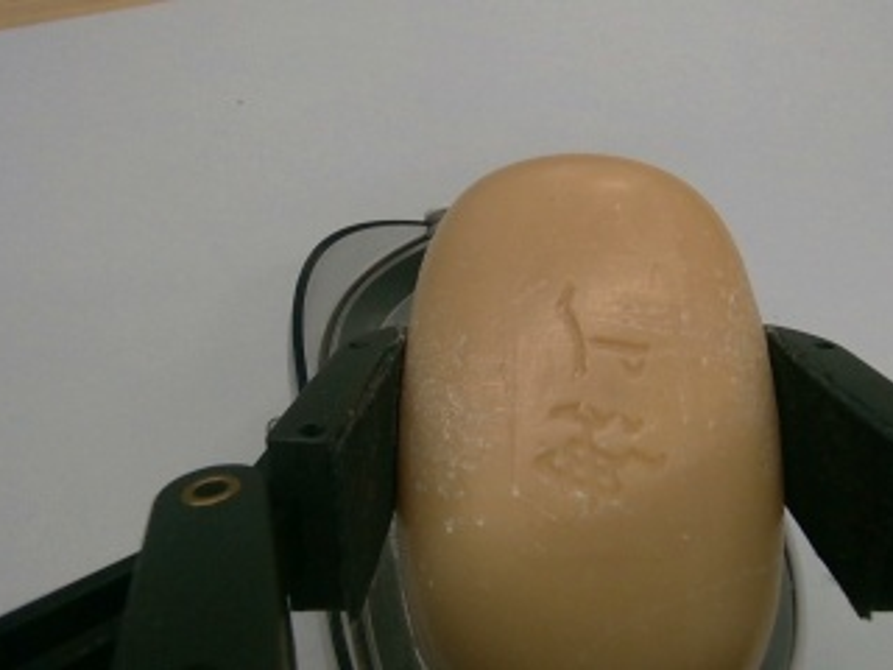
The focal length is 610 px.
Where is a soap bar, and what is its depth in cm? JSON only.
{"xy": [590, 467], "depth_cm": 7.3}
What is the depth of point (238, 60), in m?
0.250
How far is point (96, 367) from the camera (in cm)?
18.1
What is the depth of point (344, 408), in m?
0.073
